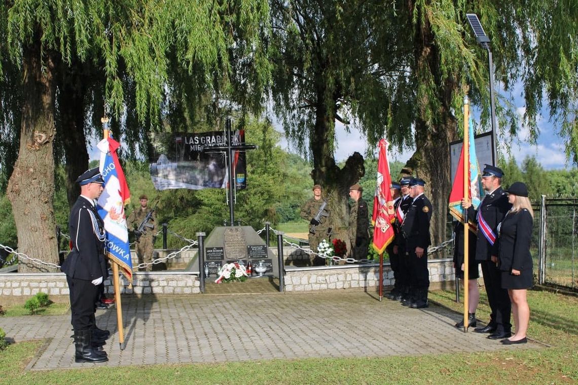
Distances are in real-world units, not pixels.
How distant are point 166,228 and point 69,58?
819 cm

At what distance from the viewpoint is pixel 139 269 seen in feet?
46.9

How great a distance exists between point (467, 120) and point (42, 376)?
585 centimetres

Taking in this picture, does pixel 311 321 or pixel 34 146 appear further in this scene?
pixel 34 146

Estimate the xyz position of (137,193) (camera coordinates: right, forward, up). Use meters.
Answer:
(-10.02, 41.53, -0.05)

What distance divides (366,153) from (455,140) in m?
4.20

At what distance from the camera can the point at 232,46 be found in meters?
13.7

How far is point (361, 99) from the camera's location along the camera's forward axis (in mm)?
14969

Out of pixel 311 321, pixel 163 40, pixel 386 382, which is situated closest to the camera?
pixel 386 382

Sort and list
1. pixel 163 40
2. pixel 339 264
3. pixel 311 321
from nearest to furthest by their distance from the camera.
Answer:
1. pixel 311 321
2. pixel 163 40
3. pixel 339 264

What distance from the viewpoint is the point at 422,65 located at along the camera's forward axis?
1260 centimetres

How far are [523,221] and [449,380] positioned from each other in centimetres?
228

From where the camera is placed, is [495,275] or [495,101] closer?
[495,275]

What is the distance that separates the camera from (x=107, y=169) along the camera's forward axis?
7.55 m

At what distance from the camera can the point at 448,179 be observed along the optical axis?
534 inches

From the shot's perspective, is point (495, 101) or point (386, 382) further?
point (495, 101)

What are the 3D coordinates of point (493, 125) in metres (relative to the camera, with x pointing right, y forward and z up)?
(3.49, 10.72, 1.14)

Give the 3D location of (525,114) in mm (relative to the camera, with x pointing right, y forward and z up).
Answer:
(5031, 13383, 1655)

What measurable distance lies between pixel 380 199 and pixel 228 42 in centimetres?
492

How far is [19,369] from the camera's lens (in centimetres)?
658

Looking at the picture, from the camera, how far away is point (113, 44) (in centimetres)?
1128

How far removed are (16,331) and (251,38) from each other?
7.20m

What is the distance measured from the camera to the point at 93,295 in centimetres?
711
